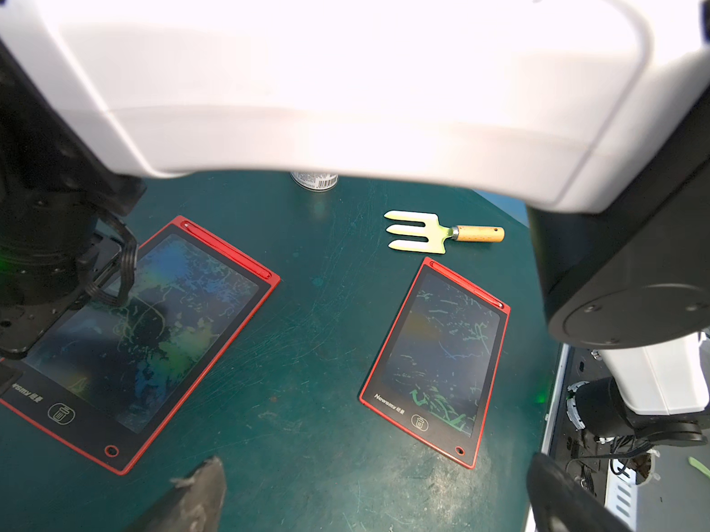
Question: Find the distance between the fork @ 431,232 and the camera.
Options: 89 cm | 46 cm
Answer: 46 cm

Question: What depth would a depth sensor at the camera report for the surface at 207,328?
Options: 32 cm | 19 cm
Answer: 32 cm

Question: I want to know how far the surface at 492,57 is from the camera.
Options: 7 cm | 4 cm | 13 cm
Answer: 7 cm

